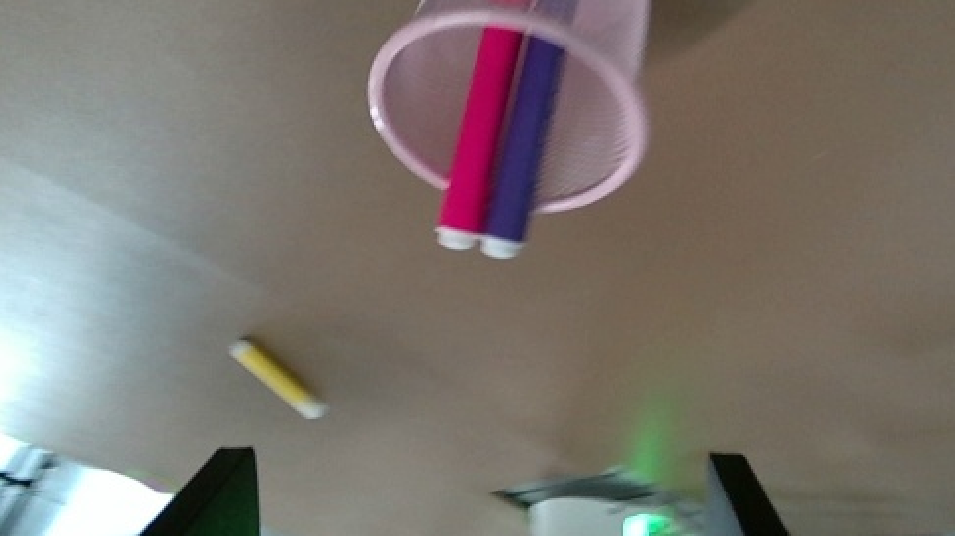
Q1. Check the wrist cam and decide if the hand goes up or down to aim at the pink pen. Answer in a sentence.
A1. Pointing the TCP at the pink pen means moving it in the image up.

Q2. Suppose you drive the end effector forward by 6 inches. Would you still come up short of the pink pen? Return a boolean.
A2. false

Q3. My fingers vs the pink pen: how far apart, left to right (inches)? Answer in a sentence.
A3. The left-right offset of the pink pen with respect to the end effector is 0.6 inches to the left.

